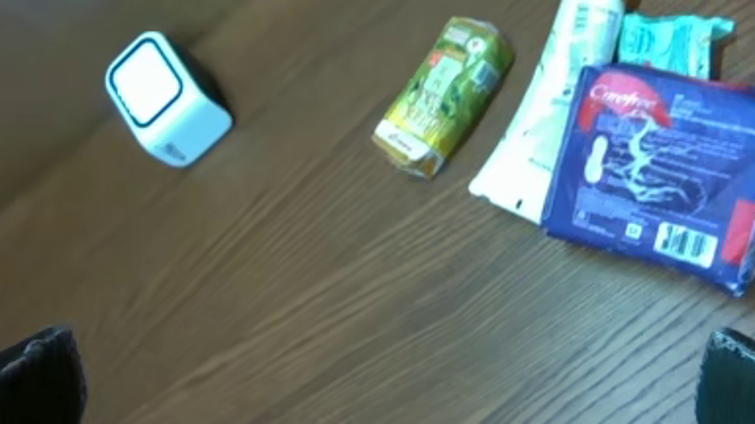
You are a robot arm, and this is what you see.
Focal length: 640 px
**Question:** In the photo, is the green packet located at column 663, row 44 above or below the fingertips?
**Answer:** Above.

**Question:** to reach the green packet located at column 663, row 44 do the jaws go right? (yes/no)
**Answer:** Yes.

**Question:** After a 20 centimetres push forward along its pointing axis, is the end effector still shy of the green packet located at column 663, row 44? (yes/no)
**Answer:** Yes.

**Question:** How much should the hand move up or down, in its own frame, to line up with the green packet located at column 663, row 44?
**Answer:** Down by 6.4 centimetres.

